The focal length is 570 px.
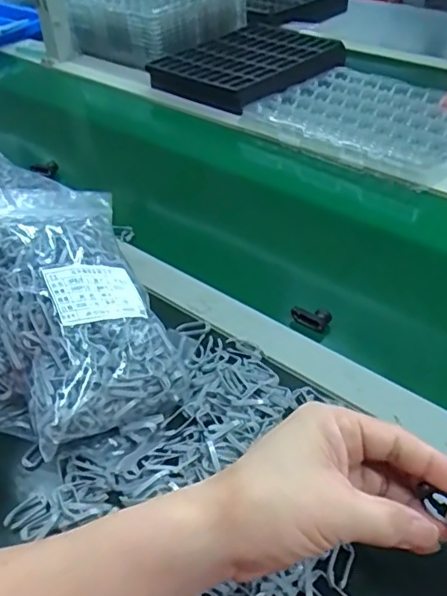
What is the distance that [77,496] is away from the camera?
15.41 inches

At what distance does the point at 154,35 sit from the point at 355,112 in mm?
388

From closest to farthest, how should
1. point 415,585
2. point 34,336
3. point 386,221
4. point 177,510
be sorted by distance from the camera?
point 177,510 → point 415,585 → point 34,336 → point 386,221

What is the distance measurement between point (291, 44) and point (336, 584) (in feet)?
2.858

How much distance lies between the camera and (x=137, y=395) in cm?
40.9

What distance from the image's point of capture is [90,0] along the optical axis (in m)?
1.037

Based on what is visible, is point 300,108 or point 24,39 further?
point 24,39

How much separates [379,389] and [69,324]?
255 mm

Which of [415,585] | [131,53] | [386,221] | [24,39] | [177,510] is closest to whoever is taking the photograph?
[177,510]

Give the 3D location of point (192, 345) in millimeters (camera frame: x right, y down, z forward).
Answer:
(-27, 41, 494)

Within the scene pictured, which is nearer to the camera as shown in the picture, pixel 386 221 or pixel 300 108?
pixel 386 221

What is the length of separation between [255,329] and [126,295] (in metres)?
0.139

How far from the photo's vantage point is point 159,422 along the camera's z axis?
0.425 meters

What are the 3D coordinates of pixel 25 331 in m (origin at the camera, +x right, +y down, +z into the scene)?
(-0.140, 0.024, 0.397)

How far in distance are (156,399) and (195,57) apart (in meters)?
0.678

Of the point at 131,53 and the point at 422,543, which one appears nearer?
the point at 422,543

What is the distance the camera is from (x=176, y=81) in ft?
2.924

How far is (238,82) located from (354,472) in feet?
2.194

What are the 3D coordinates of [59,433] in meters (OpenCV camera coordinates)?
(-0.107, 0.088, 0.367)

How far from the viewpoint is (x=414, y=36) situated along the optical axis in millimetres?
1225

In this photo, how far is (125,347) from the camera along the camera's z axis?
0.407 meters

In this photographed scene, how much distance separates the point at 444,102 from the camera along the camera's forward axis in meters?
0.812

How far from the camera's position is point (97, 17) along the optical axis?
1.005 meters
